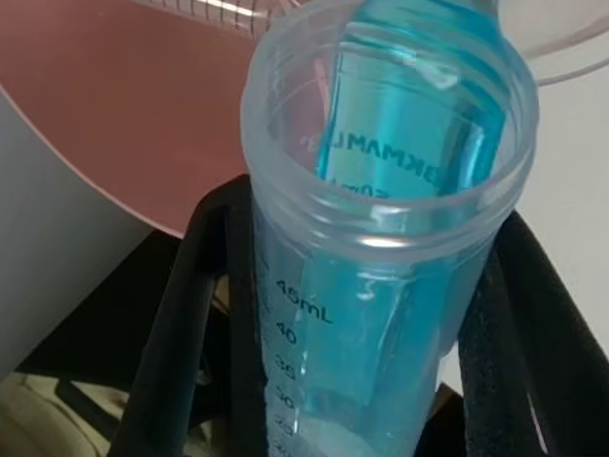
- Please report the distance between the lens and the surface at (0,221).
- approximately 0.53 m
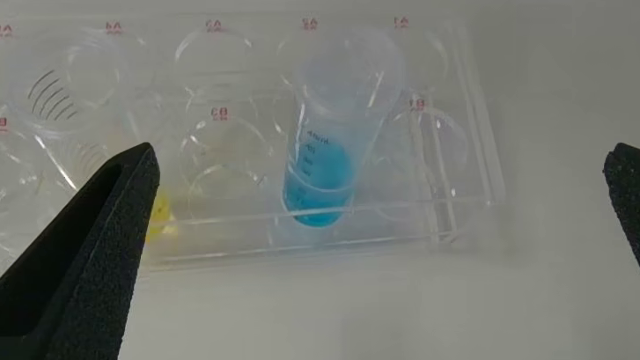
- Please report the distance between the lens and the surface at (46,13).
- approximately 0.29 m
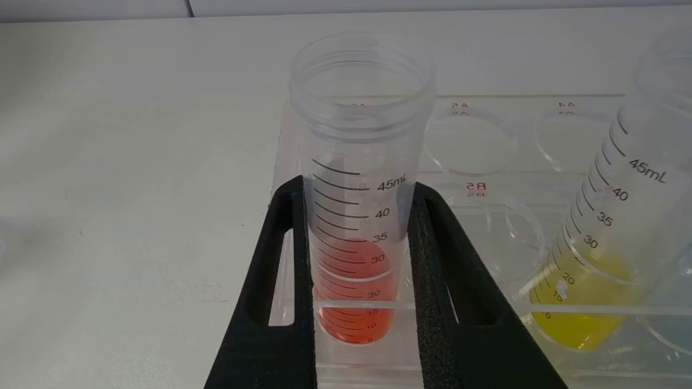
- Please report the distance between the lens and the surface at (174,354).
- approximately 0.18 m
